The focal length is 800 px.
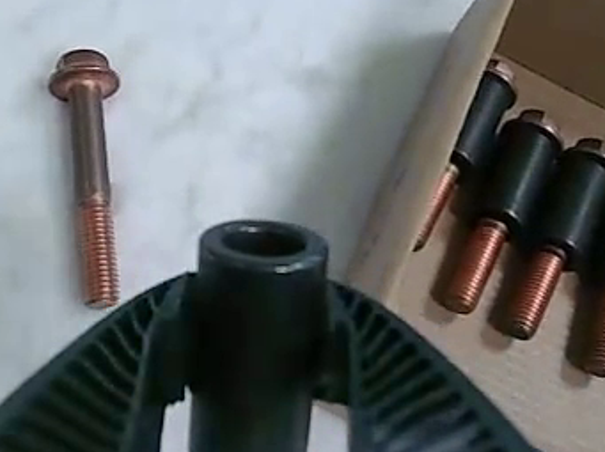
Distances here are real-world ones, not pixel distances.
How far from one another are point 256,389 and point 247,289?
0.017 meters

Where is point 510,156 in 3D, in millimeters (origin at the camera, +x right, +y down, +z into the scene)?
(65, -22, 251)

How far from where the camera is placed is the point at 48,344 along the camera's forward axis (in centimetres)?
20.7

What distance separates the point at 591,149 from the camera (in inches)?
10.09

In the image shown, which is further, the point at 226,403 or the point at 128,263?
the point at 128,263

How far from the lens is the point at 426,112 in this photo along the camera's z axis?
245 mm

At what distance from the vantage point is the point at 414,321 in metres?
0.235

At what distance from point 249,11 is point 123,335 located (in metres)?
0.177

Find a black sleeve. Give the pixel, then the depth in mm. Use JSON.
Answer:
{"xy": [261, 374], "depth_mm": 122}

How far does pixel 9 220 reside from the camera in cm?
21.7

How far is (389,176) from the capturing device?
0.249 m

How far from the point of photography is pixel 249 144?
246mm

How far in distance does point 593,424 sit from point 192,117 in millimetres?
150

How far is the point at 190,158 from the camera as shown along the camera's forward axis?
239mm

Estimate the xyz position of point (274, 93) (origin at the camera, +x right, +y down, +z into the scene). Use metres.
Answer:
(-0.009, -0.043, 0.257)

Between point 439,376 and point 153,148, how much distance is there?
152 mm

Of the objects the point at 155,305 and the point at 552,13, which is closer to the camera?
the point at 155,305
